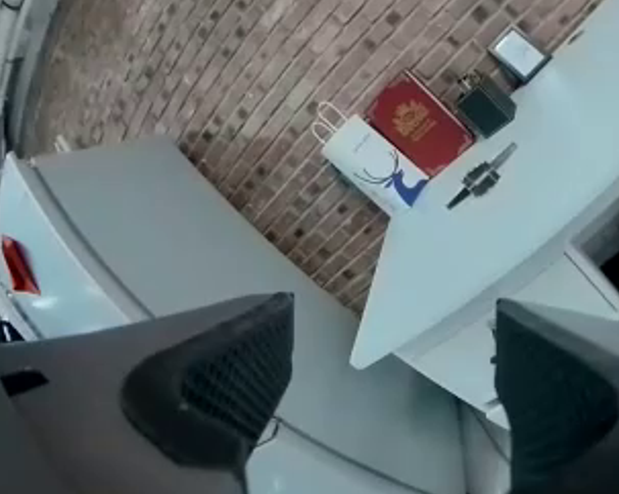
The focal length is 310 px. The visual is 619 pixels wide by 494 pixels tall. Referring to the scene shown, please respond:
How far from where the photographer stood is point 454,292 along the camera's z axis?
37.1 centimetres

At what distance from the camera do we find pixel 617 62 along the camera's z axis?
0.892 ft

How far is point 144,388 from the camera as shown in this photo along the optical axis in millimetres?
54

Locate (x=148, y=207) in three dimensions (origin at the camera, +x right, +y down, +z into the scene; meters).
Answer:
(-0.431, -0.087, 0.816)

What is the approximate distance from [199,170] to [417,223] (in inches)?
32.81

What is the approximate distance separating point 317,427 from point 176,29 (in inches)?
49.33

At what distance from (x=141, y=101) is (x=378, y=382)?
4.229 ft

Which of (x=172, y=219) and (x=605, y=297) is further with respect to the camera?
(x=172, y=219)

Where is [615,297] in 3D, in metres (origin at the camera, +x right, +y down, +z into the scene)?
(0.437, 0.110, 0.332)

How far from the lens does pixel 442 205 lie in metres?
0.589

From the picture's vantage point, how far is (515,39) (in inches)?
21.70

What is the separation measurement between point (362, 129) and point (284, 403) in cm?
69.0

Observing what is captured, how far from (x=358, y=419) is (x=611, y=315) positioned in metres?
0.656

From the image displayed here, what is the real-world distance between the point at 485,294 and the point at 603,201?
0.641ft

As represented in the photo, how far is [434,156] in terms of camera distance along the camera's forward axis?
0.732 m

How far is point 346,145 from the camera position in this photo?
2.424 feet

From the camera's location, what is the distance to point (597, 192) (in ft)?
0.756

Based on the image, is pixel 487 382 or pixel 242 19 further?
pixel 242 19

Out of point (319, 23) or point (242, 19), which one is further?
point (242, 19)

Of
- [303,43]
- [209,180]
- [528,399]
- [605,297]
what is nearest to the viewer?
[528,399]

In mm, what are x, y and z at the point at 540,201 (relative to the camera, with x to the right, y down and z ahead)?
(283, -43, 313)

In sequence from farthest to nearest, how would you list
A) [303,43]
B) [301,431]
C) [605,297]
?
[303,43] → [301,431] → [605,297]

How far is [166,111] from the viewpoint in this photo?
1.059 m
